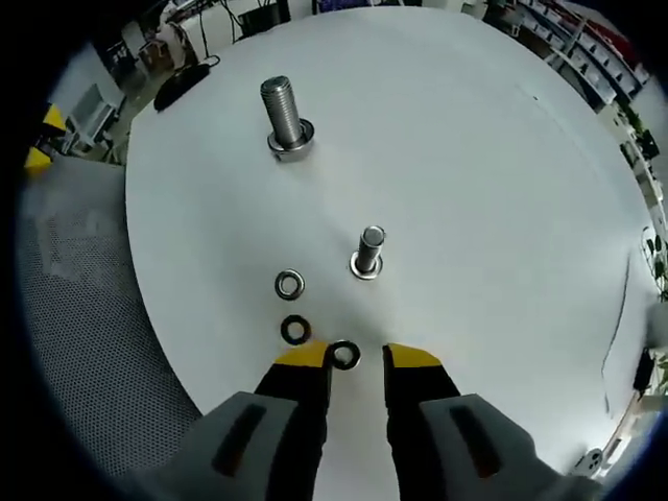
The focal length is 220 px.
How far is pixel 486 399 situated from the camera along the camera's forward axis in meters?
0.110

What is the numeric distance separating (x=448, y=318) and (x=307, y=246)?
0.339 feet

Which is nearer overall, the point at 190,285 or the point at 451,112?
the point at 190,285

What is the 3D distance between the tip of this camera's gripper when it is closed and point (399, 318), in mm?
24

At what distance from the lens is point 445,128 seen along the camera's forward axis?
0.169 m

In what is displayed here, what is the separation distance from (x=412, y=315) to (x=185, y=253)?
175 millimetres

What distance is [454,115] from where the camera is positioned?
176mm

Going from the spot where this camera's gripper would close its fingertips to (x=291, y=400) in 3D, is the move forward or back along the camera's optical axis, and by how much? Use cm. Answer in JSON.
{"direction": "back", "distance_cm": 7.0}

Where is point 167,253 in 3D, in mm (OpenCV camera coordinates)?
(-154, 3, 141)

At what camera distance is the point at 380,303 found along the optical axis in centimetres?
13.1

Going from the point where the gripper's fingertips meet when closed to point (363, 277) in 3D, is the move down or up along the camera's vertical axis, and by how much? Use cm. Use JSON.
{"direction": "up", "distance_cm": 3.8}

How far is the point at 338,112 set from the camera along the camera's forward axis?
0.174m

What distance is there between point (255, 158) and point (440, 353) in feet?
0.664

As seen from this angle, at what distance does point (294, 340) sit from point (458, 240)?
12.8 centimetres

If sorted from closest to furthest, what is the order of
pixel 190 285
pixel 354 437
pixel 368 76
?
pixel 354 437
pixel 190 285
pixel 368 76

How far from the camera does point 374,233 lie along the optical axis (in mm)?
80

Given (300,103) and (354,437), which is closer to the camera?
(354,437)

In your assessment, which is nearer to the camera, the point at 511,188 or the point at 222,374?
the point at 222,374

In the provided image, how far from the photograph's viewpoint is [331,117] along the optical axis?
6.76 inches

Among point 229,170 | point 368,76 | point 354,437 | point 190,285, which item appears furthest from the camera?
point 368,76

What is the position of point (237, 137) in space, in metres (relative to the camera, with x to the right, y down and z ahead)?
(-0.105, -0.106, 0.169)

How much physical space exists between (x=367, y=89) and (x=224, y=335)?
25.5cm

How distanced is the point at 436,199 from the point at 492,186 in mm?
61

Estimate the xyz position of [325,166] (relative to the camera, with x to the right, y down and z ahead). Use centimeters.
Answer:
(-1.7, -6.2, 15.7)

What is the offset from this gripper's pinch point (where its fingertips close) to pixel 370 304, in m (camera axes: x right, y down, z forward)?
(0.002, -0.022, 0.004)

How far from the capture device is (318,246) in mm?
141

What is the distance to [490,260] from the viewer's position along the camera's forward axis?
137mm
